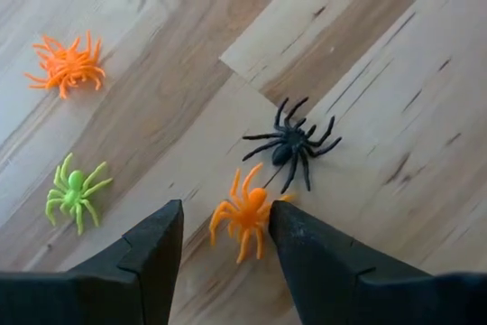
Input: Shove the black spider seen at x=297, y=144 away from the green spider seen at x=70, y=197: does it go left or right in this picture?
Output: Right.
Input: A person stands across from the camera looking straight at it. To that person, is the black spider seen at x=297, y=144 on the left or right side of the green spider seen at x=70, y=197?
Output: Left.
